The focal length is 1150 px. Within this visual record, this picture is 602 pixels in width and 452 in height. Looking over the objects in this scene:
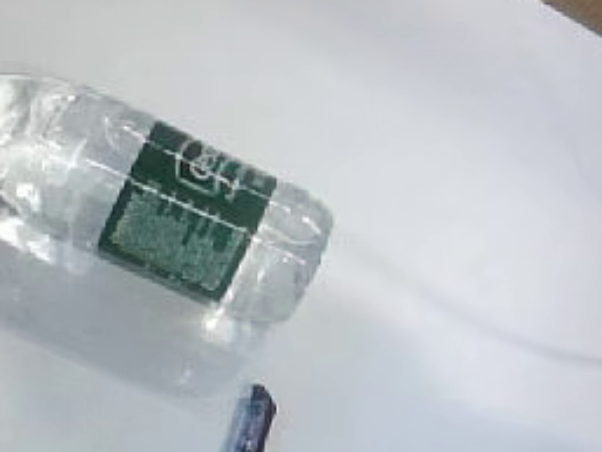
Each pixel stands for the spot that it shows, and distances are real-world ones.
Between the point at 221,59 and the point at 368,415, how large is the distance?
0.193 m

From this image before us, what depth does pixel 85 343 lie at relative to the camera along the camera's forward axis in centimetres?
46.9

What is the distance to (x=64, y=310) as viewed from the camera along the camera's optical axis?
47.3 cm

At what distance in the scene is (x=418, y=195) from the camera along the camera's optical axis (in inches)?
22.80

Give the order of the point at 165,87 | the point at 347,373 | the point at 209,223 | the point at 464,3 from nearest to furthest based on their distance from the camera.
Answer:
the point at 209,223 → the point at 347,373 → the point at 165,87 → the point at 464,3

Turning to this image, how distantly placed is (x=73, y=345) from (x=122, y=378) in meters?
0.023

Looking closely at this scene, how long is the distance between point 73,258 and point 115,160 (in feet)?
0.165

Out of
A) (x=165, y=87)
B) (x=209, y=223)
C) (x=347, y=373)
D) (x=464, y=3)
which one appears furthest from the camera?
(x=464, y=3)

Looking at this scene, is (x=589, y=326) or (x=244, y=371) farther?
(x=589, y=326)

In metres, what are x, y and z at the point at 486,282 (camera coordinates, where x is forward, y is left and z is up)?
(0.566, -0.092, -0.028)

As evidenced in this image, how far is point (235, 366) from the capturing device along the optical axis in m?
0.488

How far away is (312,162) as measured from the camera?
56.4 centimetres

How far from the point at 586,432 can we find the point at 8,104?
29.8 centimetres

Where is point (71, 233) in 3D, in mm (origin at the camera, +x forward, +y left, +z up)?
(480, 92, -3)

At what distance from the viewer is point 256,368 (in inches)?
19.34

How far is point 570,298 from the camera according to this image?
1.911 feet

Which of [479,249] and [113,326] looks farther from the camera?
[479,249]

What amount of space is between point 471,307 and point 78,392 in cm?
19.7

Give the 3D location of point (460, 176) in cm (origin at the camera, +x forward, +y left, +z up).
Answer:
(59.7, -8.3, 2.6)

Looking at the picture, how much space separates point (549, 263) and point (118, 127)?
241 mm

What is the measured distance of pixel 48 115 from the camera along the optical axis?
1.531 ft

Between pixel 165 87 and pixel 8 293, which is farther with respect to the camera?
pixel 165 87

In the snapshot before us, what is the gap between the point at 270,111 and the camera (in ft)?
1.873
